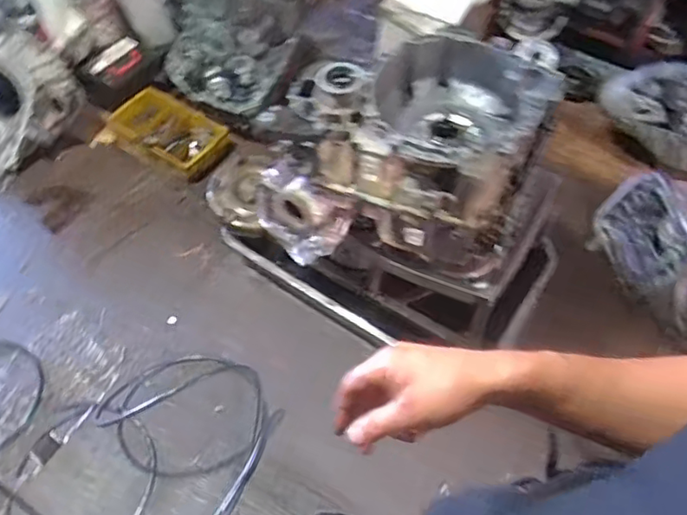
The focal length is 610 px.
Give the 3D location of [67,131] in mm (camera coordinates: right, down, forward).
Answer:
(-833, -381, 1847)

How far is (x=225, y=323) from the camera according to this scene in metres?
1.599

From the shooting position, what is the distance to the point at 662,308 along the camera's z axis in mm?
1706

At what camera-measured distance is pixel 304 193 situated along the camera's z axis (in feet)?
4.076

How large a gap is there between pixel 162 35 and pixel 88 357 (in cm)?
101.2

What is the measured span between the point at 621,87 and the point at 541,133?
2.844 ft

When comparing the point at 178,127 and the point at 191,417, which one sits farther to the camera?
the point at 178,127

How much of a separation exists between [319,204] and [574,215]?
857 mm

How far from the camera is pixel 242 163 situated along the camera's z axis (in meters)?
1.656

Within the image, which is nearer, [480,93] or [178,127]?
[480,93]

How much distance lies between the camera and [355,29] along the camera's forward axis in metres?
2.093

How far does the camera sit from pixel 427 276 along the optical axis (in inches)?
52.07

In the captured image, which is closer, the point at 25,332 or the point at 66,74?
the point at 25,332

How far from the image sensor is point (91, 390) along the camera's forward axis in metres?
1.514

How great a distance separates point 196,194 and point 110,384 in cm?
59.8

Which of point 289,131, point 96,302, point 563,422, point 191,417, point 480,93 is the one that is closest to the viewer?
point 563,422

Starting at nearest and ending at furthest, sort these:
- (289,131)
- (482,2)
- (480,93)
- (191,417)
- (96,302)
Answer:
(289,131) < (480,93) < (191,417) < (96,302) < (482,2)

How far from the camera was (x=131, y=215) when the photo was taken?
6.597 feet

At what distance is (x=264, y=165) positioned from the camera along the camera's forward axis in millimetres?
1635

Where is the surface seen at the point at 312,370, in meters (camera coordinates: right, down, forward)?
(-0.081, 0.291, 1.577)

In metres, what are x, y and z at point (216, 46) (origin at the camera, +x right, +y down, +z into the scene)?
(-0.374, -0.620, 1.798)

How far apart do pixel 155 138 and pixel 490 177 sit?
3.814 feet

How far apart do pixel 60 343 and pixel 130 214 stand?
559 mm
